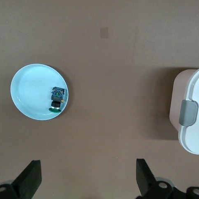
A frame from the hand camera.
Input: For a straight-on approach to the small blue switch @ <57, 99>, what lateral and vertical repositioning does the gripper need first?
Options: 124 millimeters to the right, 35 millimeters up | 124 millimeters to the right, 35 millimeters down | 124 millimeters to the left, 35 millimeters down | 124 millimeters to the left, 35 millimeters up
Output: 124 millimeters to the left, 35 millimeters up
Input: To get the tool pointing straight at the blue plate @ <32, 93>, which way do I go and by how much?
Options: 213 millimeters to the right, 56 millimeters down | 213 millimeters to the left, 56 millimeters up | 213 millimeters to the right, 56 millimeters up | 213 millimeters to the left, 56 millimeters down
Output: 213 millimeters to the left, 56 millimeters up
